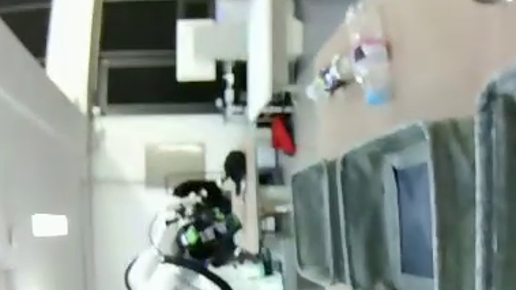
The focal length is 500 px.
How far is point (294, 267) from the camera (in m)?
2.439
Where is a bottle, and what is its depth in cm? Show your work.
Pixel: (371, 59)
Opposite edges: (352, 56), (388, 51)
Apparent size = √((388 - 352)² + (56 - 51)²) = 36 px
True size ≈ 5.7 cm
Distance = focal length × true size / apparent size = 500 × 5.7 / 36 = 79.2 cm
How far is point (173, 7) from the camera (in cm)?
590.7
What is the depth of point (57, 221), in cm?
413.8
